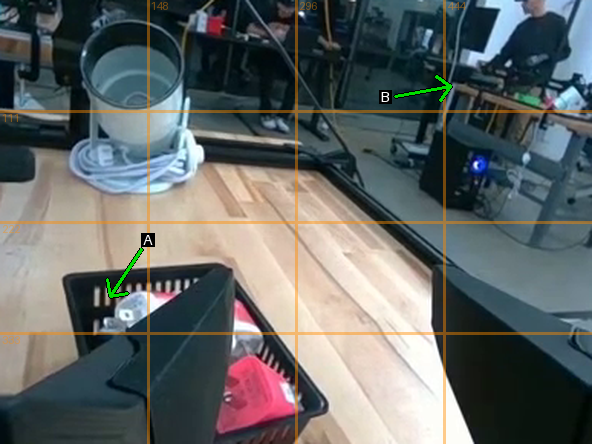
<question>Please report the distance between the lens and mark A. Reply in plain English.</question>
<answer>Looking through the camera, mark A is about 0.344 metres away.</answer>
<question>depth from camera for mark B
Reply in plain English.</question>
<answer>The range from the camera to mark B is 3.460 metres.</answer>
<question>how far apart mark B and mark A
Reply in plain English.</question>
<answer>The direct distance between mark B and mark A works out to 3.490 metres.</answer>
